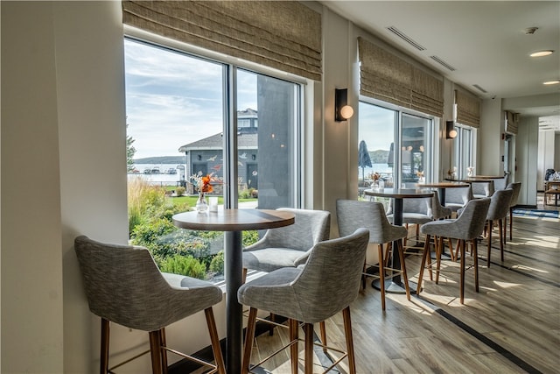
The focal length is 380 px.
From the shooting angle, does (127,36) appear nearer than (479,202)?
Yes

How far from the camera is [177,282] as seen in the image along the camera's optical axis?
2.04 m

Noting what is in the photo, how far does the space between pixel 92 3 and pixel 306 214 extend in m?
1.92

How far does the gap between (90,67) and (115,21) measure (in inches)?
12.3

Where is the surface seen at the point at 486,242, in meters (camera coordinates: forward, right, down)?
(6.20, 3.36, 0.90)

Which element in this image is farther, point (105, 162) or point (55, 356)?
point (105, 162)

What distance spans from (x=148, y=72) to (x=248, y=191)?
119 cm

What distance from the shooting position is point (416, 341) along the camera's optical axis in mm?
2816

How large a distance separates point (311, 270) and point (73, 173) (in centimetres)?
126

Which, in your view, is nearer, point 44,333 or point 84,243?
point 44,333

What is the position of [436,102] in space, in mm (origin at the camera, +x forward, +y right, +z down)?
(6094, 2502, -1346)

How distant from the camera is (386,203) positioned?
5.20 meters

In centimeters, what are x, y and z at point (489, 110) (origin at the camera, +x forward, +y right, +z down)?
(886, 488, -177)

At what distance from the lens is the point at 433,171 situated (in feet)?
21.7

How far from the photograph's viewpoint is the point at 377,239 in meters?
3.40

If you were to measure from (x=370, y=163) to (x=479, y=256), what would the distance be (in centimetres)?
211

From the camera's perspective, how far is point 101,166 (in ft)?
6.60

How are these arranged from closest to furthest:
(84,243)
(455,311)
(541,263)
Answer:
(84,243) → (455,311) → (541,263)

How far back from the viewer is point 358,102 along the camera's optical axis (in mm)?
4277

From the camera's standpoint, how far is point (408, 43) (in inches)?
185

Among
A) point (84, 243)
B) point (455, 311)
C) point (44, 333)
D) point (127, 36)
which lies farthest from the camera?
point (455, 311)

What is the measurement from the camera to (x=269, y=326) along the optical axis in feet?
10.0

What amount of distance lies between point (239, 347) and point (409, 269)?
3.11 metres
